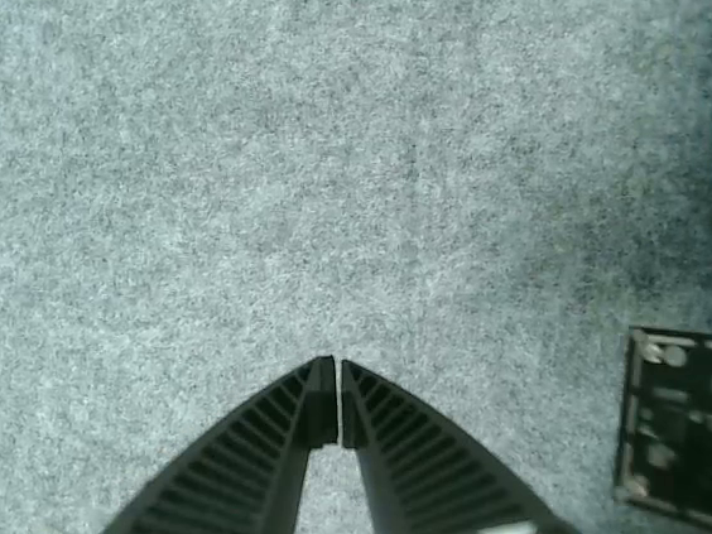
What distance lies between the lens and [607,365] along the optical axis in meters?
0.203

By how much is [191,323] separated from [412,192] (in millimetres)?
100

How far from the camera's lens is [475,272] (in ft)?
0.680

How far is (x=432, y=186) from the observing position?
208mm

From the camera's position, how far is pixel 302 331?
8.64 inches

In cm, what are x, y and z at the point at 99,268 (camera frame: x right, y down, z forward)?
(-10.3, 0.1, 23.2)

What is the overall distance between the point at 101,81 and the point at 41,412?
0.137 metres

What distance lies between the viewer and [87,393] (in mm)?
236

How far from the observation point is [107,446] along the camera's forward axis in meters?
0.237

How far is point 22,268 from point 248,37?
0.131m

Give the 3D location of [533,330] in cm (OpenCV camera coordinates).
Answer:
(6.3, 2.3, 20.6)

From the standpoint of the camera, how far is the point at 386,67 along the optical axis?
0.681 feet

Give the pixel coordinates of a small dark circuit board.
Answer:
[701, 424]

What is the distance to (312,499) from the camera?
22.6 centimetres

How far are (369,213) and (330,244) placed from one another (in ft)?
0.061
